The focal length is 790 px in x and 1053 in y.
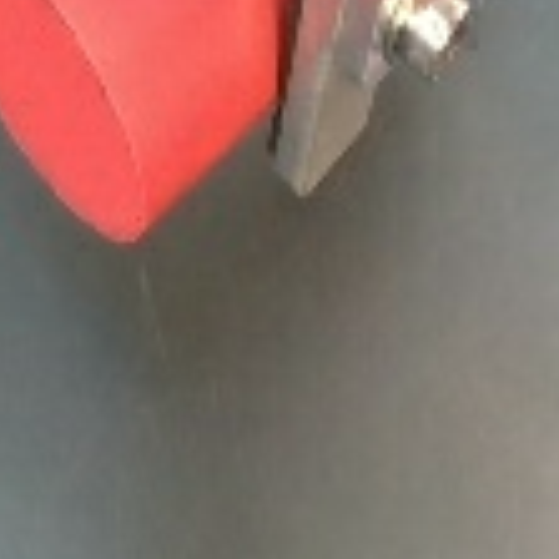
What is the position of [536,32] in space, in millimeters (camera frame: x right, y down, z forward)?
(74, -55, 243)

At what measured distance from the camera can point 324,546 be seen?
170 mm

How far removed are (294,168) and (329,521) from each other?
6.1cm

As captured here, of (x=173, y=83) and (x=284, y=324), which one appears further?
(x=284, y=324)

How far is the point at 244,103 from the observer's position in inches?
5.24

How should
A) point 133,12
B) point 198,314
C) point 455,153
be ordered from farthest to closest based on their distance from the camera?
1. point 455,153
2. point 198,314
3. point 133,12

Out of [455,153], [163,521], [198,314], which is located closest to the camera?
[163,521]

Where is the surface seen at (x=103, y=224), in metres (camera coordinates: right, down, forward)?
(-0.031, -0.007, 0.135)

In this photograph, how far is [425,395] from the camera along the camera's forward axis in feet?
0.617

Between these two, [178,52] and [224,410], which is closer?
[178,52]

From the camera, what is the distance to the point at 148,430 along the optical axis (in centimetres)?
17.3

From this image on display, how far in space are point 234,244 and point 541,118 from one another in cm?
9.3

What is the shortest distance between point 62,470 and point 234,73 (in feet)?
0.254

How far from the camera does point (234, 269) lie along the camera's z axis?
19.3 centimetres

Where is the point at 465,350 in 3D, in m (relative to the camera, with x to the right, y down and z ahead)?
(0.042, 0.012, 0.194)

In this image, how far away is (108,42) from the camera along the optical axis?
11.4 cm

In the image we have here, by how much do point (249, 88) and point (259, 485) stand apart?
6.9cm

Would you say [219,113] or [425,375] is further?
[425,375]

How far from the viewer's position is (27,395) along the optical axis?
6.74 inches

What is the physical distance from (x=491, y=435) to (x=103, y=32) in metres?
0.115

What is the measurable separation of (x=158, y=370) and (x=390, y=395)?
5.2 cm

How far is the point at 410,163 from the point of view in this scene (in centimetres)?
21.5

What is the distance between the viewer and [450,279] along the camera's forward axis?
20.2cm
